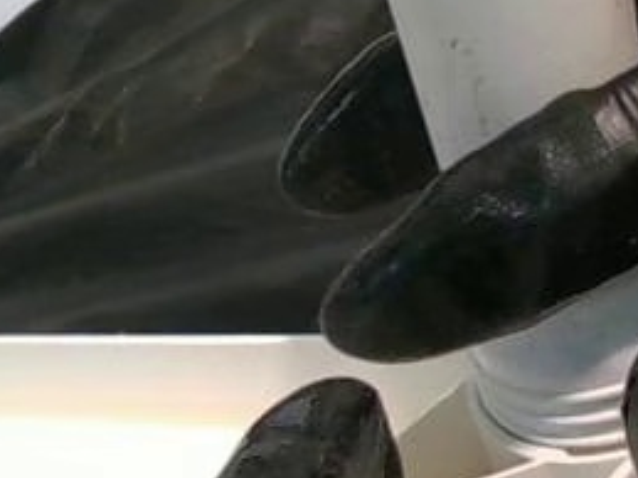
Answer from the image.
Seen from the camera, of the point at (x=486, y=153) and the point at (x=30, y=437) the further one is the point at (x=30, y=437).
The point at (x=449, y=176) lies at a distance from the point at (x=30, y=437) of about 155 mm.
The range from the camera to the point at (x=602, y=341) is 150 mm.
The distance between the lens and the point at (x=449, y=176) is 138 mm.
